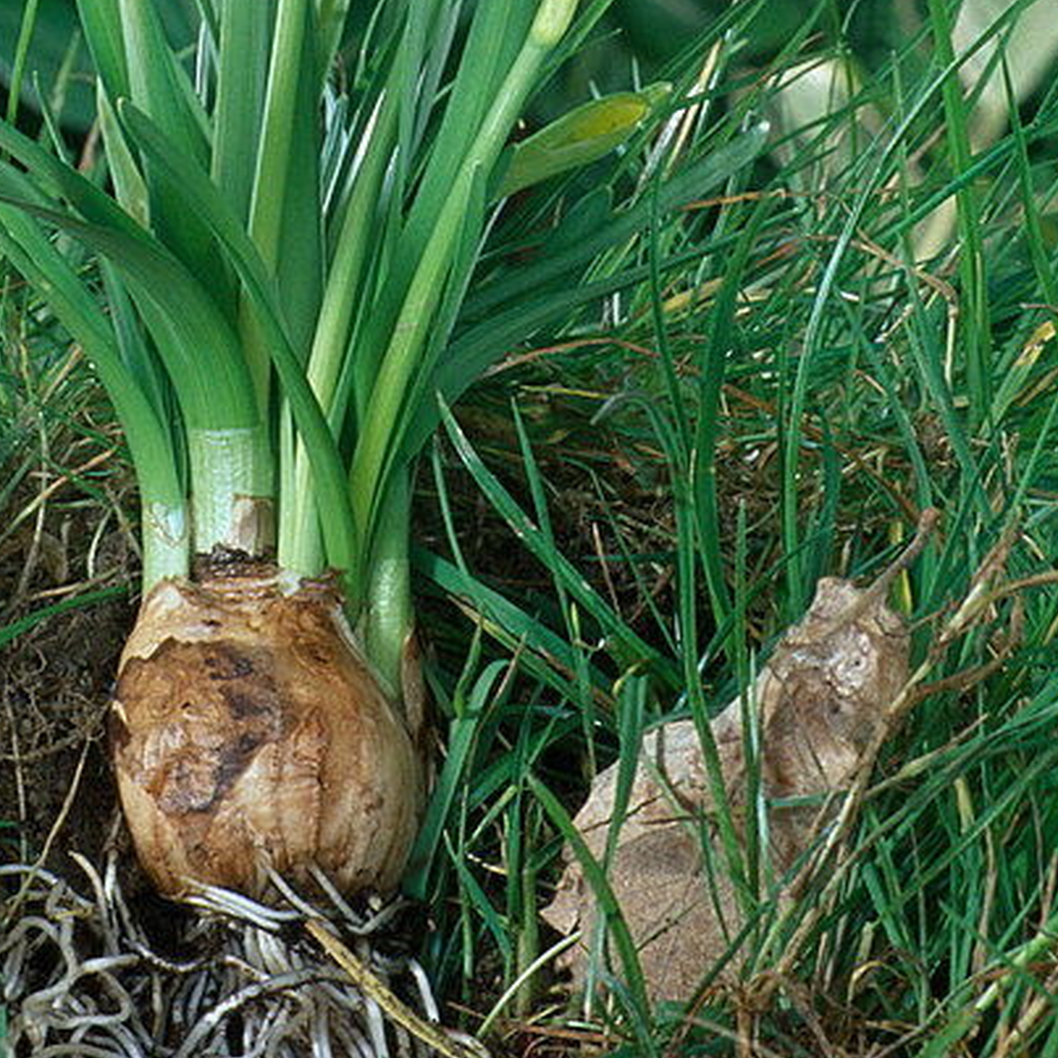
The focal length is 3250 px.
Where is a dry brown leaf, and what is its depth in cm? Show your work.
Position in the image: (723, 804)
Edges: (576, 985), (888, 581)
Apparent size = √((888 - 576)² + (985 - 581)²) = 510 px
Real size ≈ 5.9 cm
Distance from the camera = focal length · real size / apparent size = 3250 · 5.9 / 510 = 37.6 cm
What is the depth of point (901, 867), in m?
0.377
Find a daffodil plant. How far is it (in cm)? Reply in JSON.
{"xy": [282, 59], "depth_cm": 39.1}
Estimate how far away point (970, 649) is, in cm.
37.6
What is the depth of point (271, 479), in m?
0.399
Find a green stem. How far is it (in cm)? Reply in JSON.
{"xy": [463, 224], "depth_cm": 38.4}
